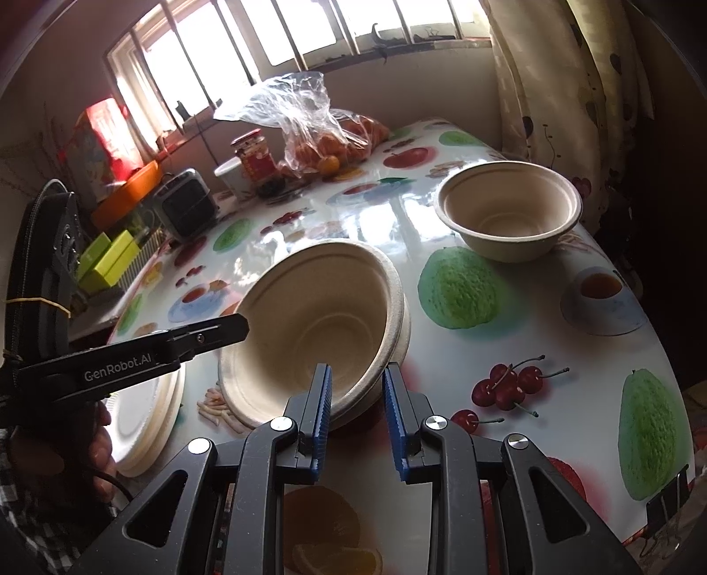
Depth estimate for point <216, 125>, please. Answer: ~23.4 inches
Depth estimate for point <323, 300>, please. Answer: ~8.0 inches
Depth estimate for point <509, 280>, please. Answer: ~7.7 inches
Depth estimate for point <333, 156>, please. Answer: ~17.4 inches
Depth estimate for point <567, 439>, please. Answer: ~4.2 inches
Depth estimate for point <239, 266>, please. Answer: ~13.6 inches
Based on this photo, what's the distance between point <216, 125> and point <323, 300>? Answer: ~29.1 inches
